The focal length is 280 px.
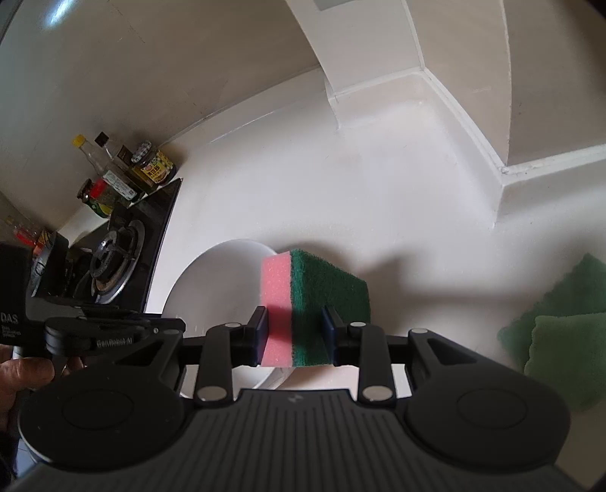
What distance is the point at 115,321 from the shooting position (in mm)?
188

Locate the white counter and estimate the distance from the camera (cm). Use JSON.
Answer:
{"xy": [341, 170], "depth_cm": 37.2}

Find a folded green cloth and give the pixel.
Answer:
(561, 329)

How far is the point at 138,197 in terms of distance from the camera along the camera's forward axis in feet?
2.12

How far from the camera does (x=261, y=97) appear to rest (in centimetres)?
52.4

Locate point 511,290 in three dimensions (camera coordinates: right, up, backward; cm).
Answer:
(19.6, -4.1, -19.8)

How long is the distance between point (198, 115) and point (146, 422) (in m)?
0.64

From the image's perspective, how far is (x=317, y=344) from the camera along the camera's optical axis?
0.435 ft

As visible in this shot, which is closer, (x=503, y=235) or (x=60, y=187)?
(x=503, y=235)

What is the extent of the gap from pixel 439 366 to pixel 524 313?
203 mm

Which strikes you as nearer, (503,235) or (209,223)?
(503,235)

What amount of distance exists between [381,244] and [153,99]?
57.1cm

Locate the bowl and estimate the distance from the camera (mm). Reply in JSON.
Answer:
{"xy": [220, 283], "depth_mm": 278}

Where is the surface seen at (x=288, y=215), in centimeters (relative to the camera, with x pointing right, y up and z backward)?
(-0.9, 3.9, -37.3)

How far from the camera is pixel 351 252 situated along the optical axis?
301mm

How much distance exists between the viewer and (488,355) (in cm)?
18.3

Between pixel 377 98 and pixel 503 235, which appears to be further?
pixel 377 98

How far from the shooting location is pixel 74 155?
614mm

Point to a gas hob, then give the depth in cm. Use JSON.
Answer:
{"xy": [114, 265], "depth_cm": 48.6}

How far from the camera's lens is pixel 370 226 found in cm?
30.7

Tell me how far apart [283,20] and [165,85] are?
285 mm
